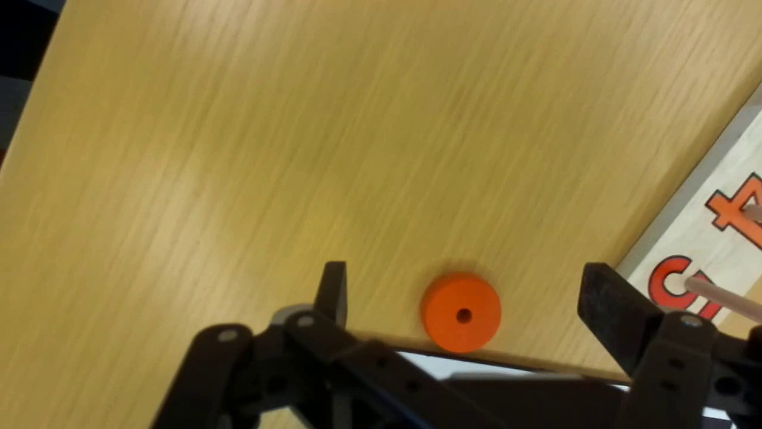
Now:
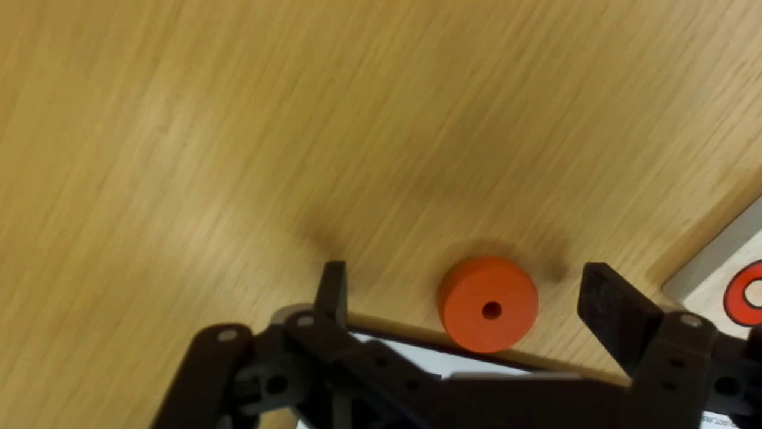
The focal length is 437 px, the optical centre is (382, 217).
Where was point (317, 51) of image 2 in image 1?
[309, 128]
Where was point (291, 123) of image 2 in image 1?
[293, 182]
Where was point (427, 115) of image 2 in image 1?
[396, 167]
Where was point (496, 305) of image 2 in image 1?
[467, 311]
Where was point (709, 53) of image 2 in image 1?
[601, 103]
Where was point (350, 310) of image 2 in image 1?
[349, 323]
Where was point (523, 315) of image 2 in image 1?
[490, 317]
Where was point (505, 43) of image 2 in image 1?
[447, 110]
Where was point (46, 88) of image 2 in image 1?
[110, 172]
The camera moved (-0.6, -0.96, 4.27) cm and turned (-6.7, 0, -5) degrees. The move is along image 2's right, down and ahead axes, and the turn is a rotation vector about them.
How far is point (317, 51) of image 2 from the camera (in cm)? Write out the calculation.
Same point in image 1: (309, 128)
Lens distortion: small
Without the rotation = (309, 128) rotated by (6.7, 0, 5) degrees = (317, 67)
Disparity in y = 67 − 51 = 16 px
Pixels from centre = 67 − 217 = -150 px
Depth = (focal length × move down − pixels from centre × move ahead) / disparity = (437 × (-0.96) − (-150) × 4.27) / 16 = (-419.52 − (-640.5)) / 16 = 220.98 / 16 = 13.8 cm
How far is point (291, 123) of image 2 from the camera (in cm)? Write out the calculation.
Same point in image 1: (293, 182)
Lens distortion: small
Without the rotation = (293, 182) rotated by (6.7, 0, 5) degrees = (297, 122)
Disparity in x = 297 − 291 = 6 px, too small to triangulate
Depth ≈ 14.4 cm
